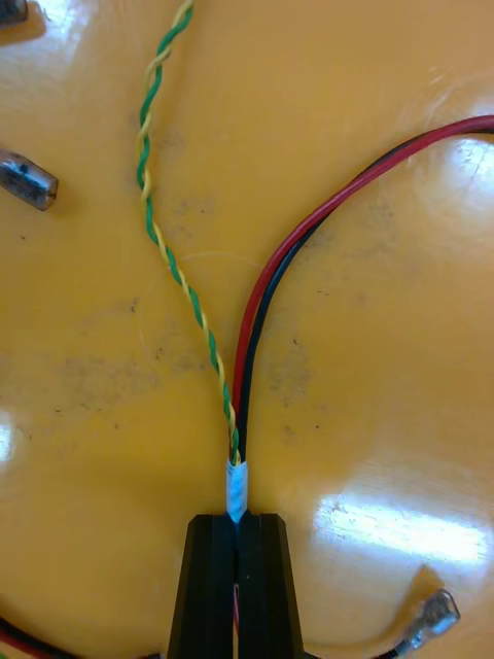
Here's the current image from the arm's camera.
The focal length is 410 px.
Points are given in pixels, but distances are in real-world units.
Measured point to point, the spot at (371, 487) and the spot at (415, 94) are 8.5 cm apart.
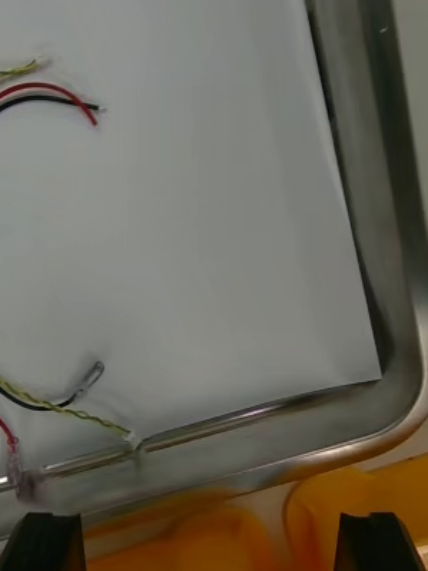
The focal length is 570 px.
Measured point to point, the spot at (47, 378) and the spot at (43, 369) are 0.4 cm apart.
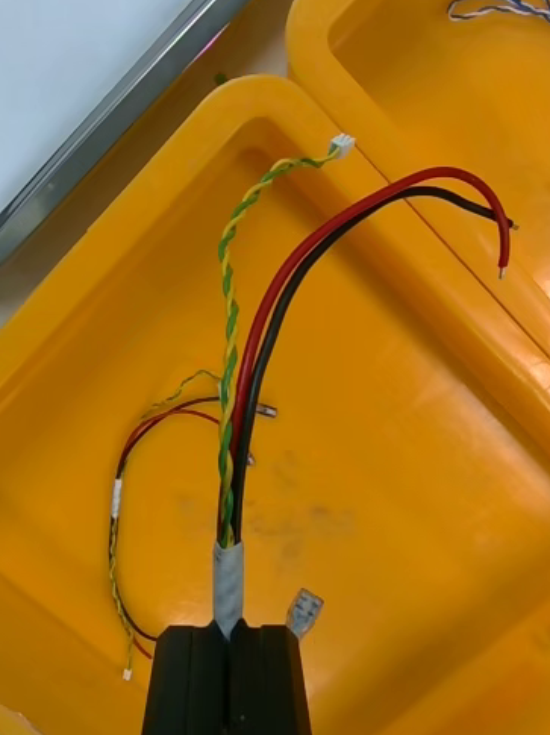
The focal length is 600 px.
Measured point to point, the spot at (343, 406) and the spot at (449, 431) are 5.9 cm apart.
